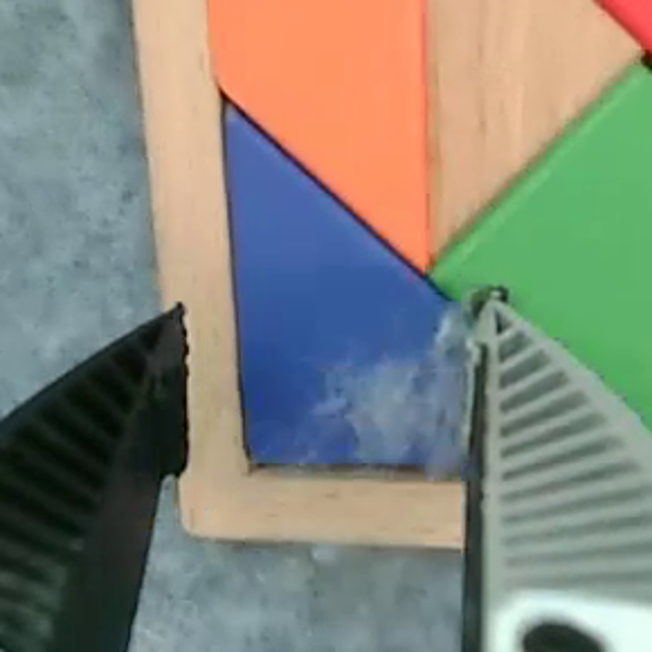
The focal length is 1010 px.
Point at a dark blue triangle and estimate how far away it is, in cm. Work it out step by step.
Location: (313, 304)
Endpoints: (235, 297), (435, 286)
Size in the image = sqrt((435 - 235)**2 + (297 - 286)**2) = 200 px
Actual size ~ 2.5 cm
Depth = focal length * actual size / size in the image = 1010 * 2.5 / 200 = 12.6 cm
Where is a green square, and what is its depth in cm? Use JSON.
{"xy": [650, 250], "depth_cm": 11.7}
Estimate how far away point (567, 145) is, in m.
0.12
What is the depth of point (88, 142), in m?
0.14
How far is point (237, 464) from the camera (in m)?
0.14
